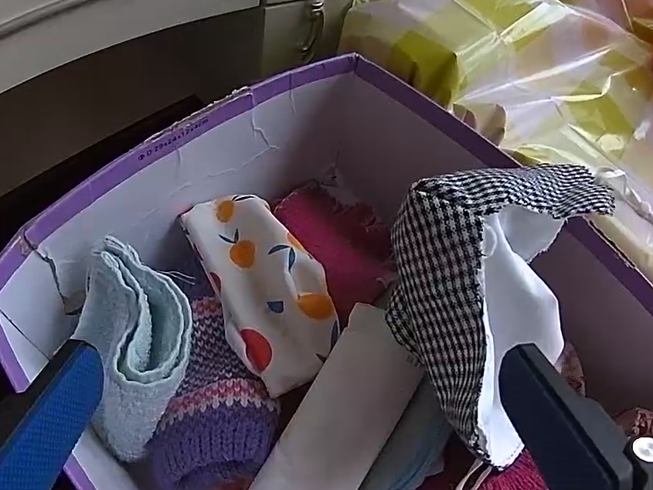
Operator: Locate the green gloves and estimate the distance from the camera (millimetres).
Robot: No green gloves in view
Operator: At which pixel can you see the purple cardboard box, and how far away, in millimetres?
Robot: 232,118, 244 mm
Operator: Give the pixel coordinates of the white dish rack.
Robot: No white dish rack visible
Operator: Where in the image can you see the orange-print cloth?
Robot: 269,281
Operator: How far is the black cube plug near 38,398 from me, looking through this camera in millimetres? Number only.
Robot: Not visible
